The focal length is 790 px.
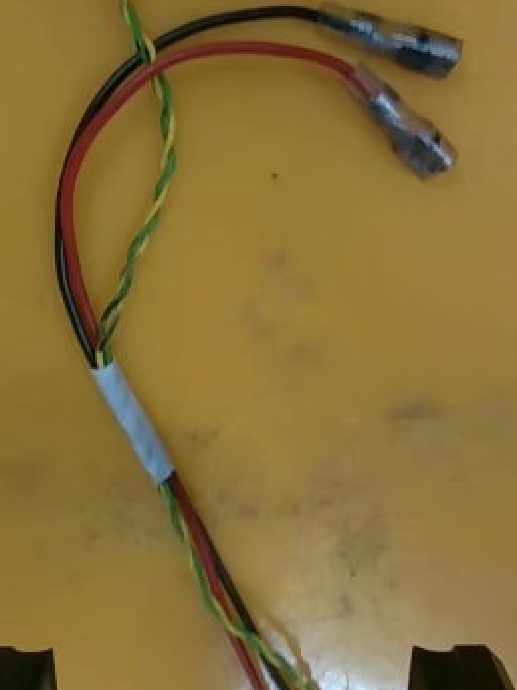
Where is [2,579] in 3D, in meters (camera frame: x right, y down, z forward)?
(-0.049, 0.045, 0.152)

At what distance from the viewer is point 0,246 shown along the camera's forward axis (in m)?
0.13

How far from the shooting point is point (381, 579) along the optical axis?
0.510ft

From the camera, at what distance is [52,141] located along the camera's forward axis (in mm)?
124

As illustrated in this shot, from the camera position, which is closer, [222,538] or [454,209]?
[454,209]

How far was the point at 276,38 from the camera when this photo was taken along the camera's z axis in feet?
0.39

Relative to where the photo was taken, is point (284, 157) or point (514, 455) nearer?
point (284, 157)

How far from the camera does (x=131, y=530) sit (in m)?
0.15

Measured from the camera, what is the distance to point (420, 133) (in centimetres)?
12.2

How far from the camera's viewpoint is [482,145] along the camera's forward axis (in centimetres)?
12.7

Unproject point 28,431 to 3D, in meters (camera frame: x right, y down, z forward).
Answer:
(-0.042, 0.015, 0.141)

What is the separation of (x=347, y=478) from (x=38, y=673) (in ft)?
0.22

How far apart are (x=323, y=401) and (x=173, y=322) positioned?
3.1 cm

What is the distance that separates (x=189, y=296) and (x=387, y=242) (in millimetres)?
35

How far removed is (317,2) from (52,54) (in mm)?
42

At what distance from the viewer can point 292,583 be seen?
0.509 feet

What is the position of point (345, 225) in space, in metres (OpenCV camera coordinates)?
(0.015, -0.020, 0.131)

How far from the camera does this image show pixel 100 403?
140 mm

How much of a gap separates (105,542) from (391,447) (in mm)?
56

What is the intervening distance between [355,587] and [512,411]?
46 mm
